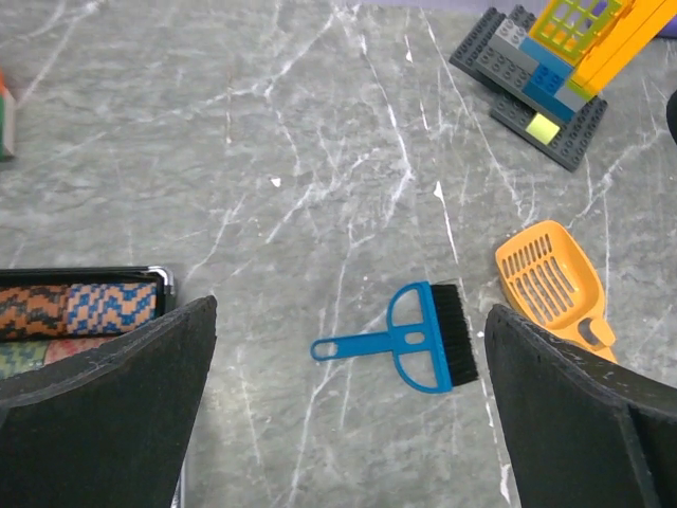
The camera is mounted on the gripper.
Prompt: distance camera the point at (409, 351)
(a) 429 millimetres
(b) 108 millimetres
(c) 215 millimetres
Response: (a)

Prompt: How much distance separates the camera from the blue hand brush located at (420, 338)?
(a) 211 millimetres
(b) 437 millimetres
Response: (b)

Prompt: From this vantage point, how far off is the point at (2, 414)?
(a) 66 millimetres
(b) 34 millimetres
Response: (a)

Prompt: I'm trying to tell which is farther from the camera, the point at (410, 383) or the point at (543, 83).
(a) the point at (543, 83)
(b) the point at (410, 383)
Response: (a)

